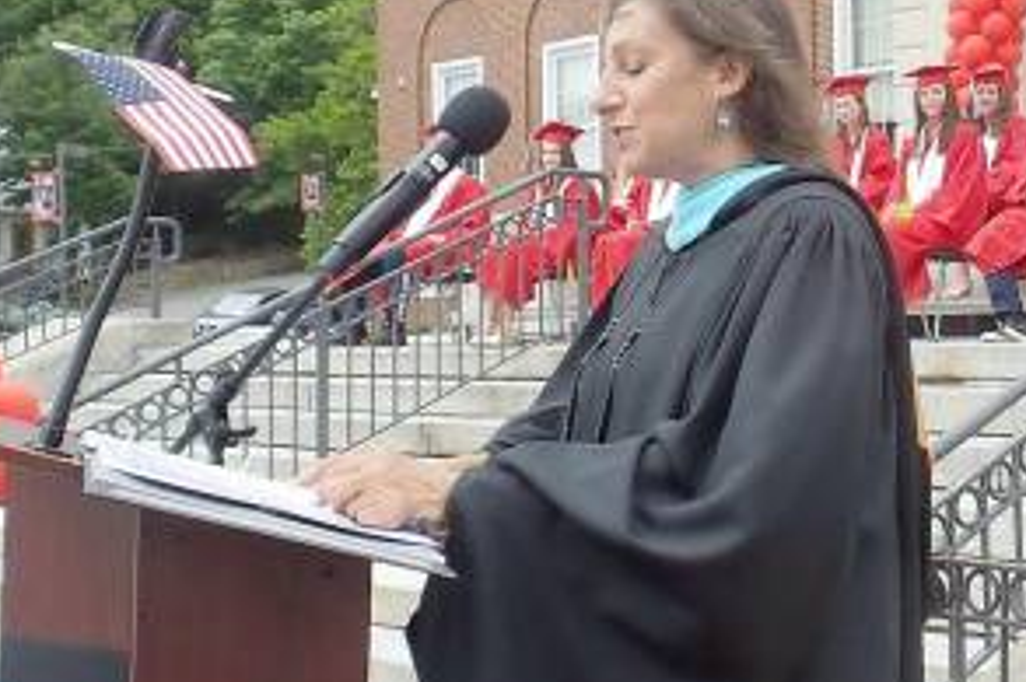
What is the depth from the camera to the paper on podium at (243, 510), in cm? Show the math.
Edges: (82, 459), (441, 548)
Real span parallel to the image plane ~ 38.4 cm
Span in pixels = sqrt((441 - 82)**2 + (548 - 459)**2) = 370 px
Focal length ~ 1920 px
Distance from the camera = focal length * real span / span in pixels = 1920 * 38.4 / 370 = 199.3 cm
